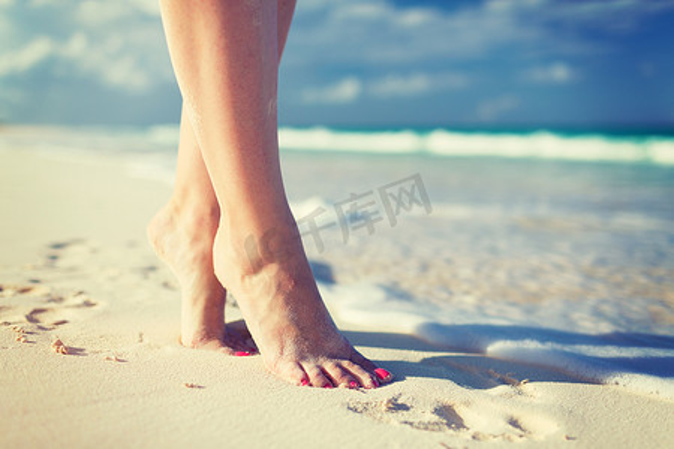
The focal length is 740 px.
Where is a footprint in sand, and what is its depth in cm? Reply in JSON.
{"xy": [457, 418], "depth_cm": 71.5}
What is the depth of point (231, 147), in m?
0.741
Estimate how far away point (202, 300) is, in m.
0.865
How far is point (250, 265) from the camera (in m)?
0.791
